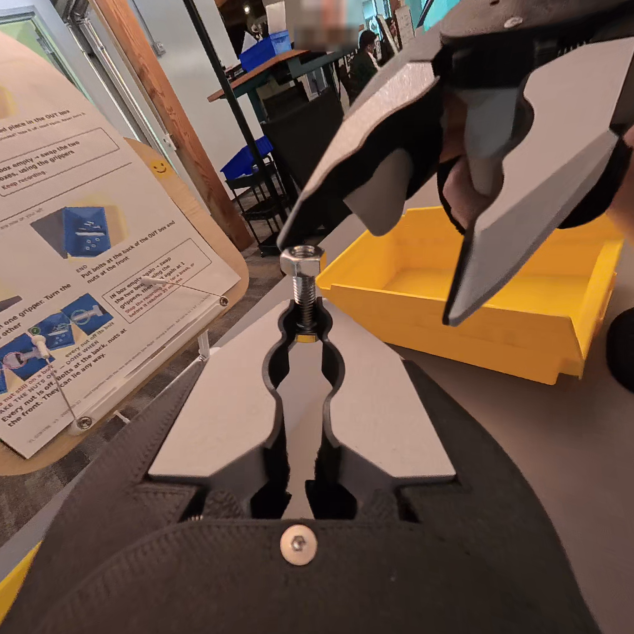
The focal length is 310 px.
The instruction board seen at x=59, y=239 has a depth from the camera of 311 millimeters.
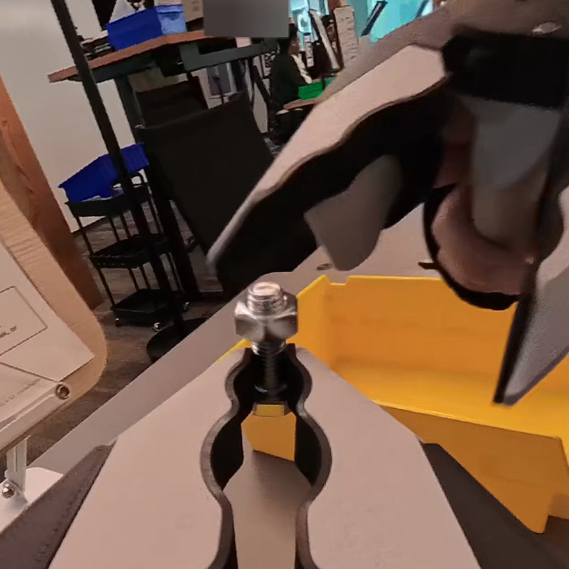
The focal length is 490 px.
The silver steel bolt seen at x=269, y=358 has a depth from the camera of 129 millimeters.
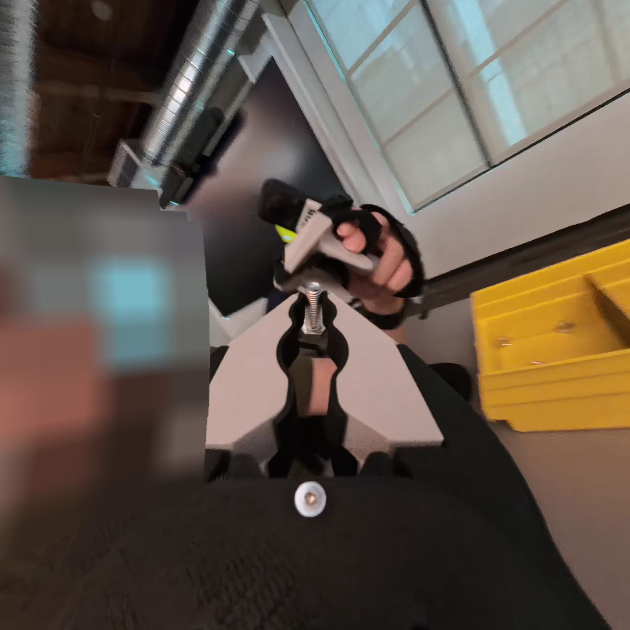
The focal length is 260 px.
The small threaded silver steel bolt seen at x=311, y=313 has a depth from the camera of 137 millimeters.
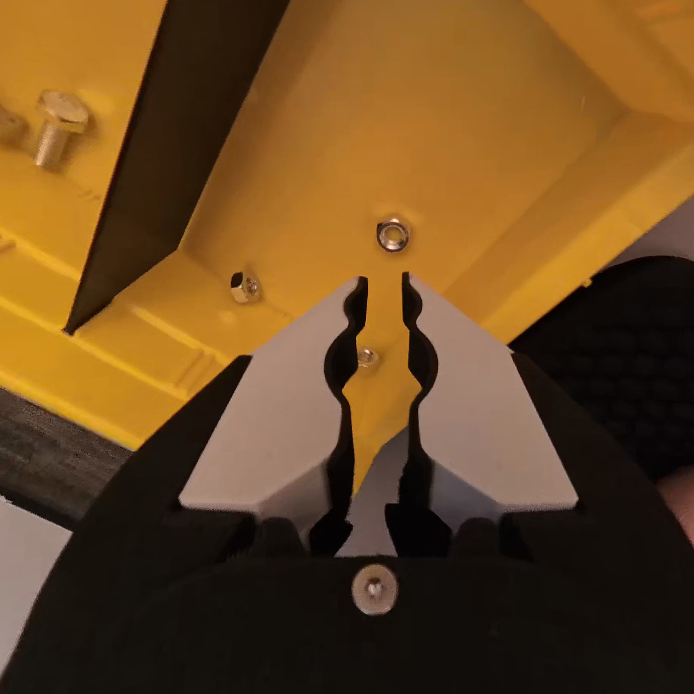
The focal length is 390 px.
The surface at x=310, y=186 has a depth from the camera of 188 millimeters.
